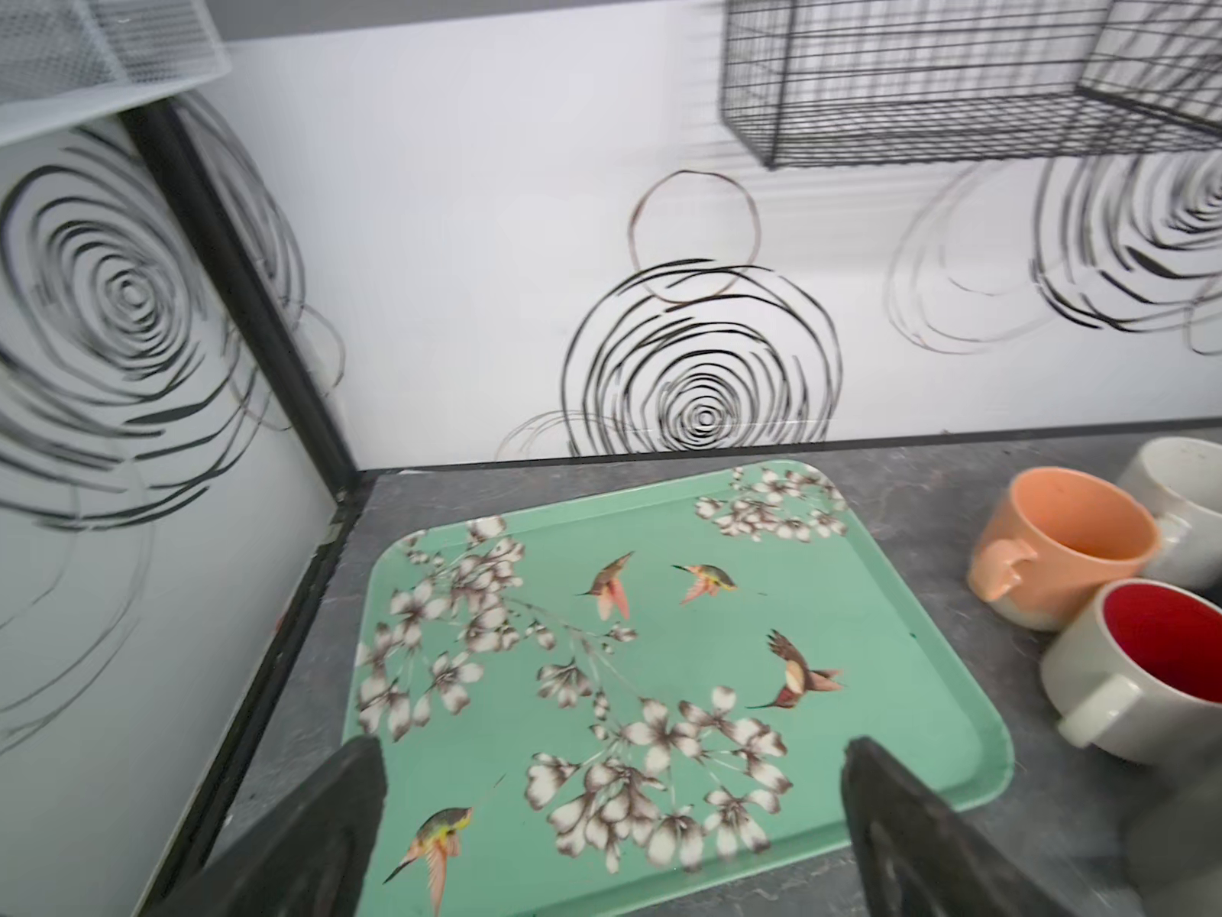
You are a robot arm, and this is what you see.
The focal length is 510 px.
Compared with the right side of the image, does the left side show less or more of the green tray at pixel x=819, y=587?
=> Less
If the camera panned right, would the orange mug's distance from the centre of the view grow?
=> No
